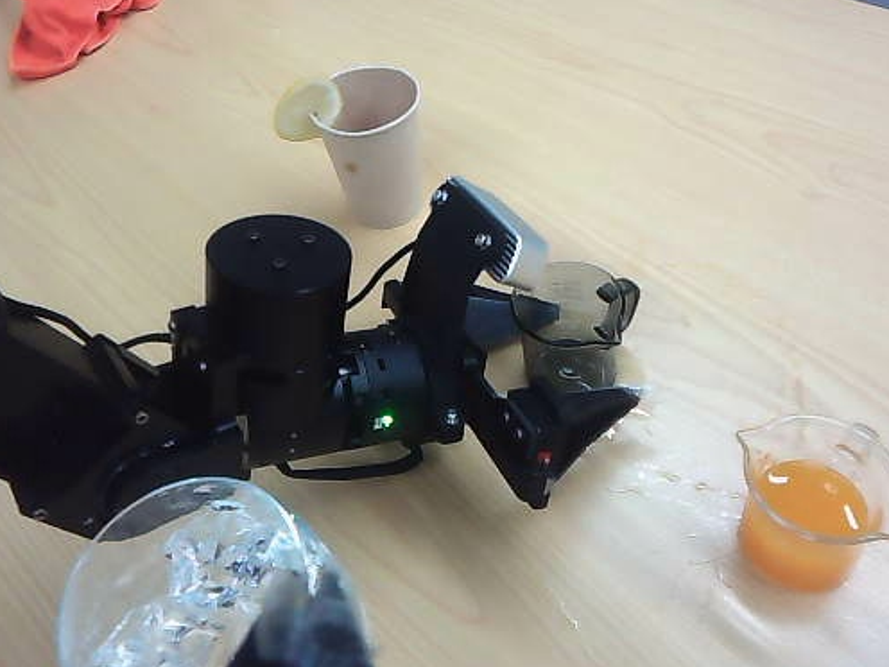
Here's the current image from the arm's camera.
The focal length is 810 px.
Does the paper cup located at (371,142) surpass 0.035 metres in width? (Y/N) Y
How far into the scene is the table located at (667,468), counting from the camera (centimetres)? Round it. About 42 centimetres
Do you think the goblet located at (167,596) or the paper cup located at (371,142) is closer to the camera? The goblet
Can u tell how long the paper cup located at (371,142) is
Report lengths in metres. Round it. About 0.11 metres
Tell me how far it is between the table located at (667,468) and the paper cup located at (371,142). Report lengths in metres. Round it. About 0.25 metres
